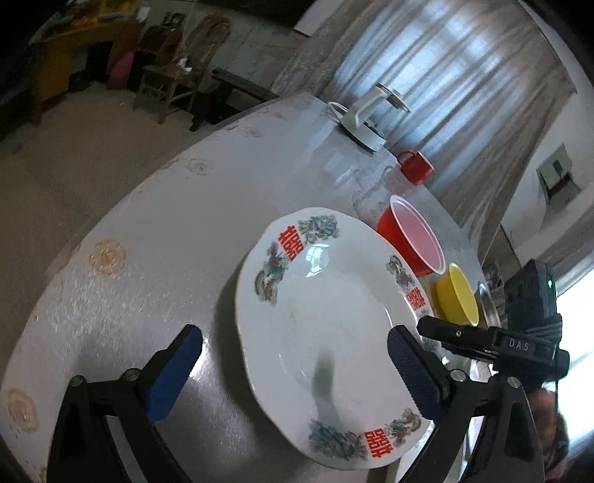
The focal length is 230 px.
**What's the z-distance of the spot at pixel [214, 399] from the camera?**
103 mm or so.

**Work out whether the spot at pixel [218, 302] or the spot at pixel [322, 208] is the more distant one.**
It would be the spot at pixel [322, 208].

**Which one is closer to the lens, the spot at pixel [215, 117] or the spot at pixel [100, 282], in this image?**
The spot at pixel [100, 282], it seems.

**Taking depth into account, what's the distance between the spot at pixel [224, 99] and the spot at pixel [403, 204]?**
Straight line: 1798 mm.

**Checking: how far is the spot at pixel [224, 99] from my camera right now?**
Roughly 1424 mm from the viewpoint.

